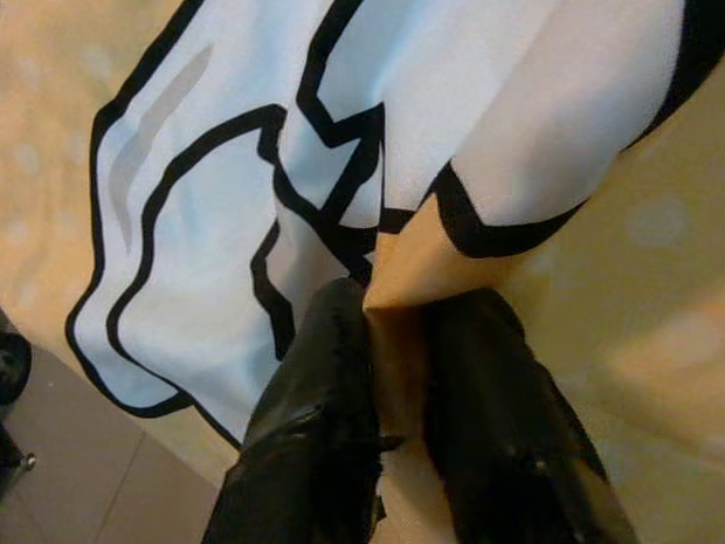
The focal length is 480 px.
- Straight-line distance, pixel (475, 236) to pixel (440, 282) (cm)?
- Pixel (475, 236) and pixel (440, 282) are 0.9 centimetres apart.
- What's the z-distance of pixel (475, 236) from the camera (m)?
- From where the picture was taken, pixel (475, 236) is about 0.068 metres away.
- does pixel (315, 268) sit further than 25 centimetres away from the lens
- No.
